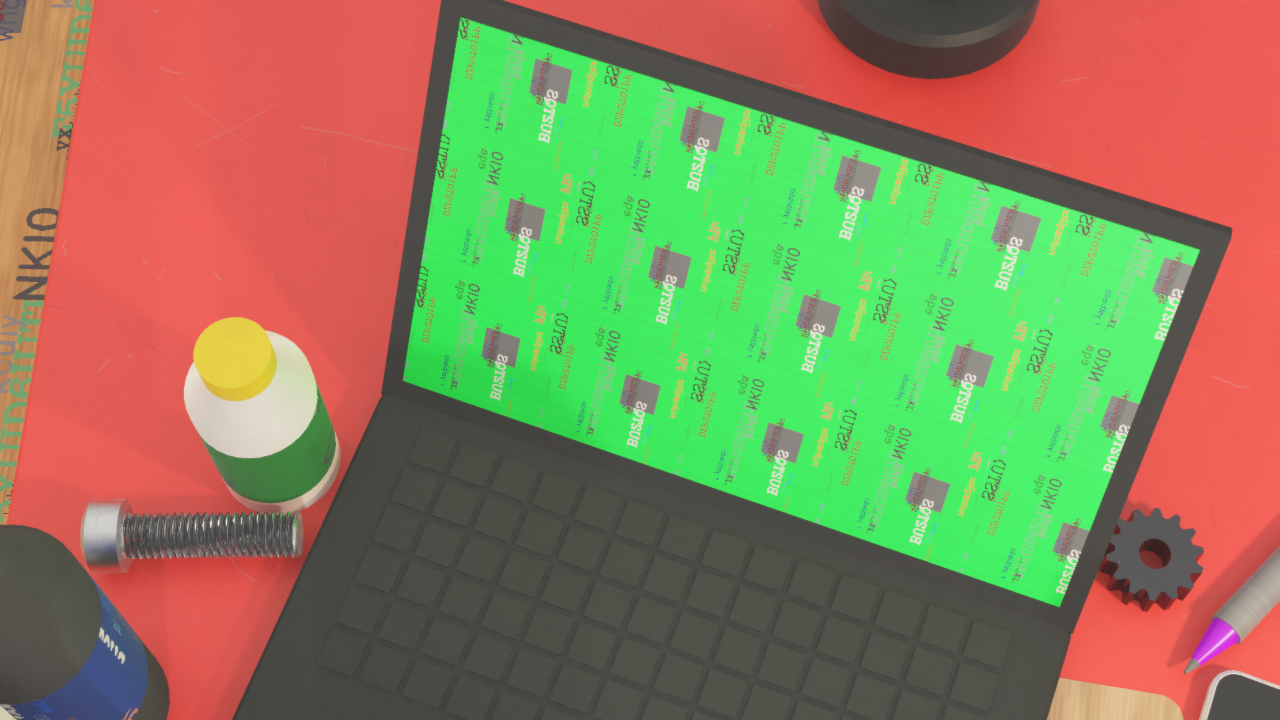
**What's the length of the vector from the bolt at pixel 181,535 to the laptop at pixel 728,406?
Options: 0.23 meters | 0.34 meters**
0.23 meters

**Estimate the camera's range to the bottle at pixel 261,417.
Options: 0.82 meters | 0.46 meters**
0.82 meters

**How far is the laptop at pixel 728,406 from me, looking through this camera?
Options: 0.18 meters | 0.08 meters | 0.39 meters | 0.85 meters**
0.85 meters

**Estimate the camera's range to the bolt at pixel 181,535.
Options: 0.20 meters | 0.33 meters | 0.53 meters | 0.87 meters**
0.87 meters

**Tell me the distance from the viewpoint to the gear at pixel 1159,543.
Options: 0.87 meters | 0.46 meters | 3.16 meters | 1.66 meters**
0.87 meters

**Taking 0.5 meters as the threshold, is the spot at pixel 219,346 beyond it from the camera?
Options: No | Yes**
Yes

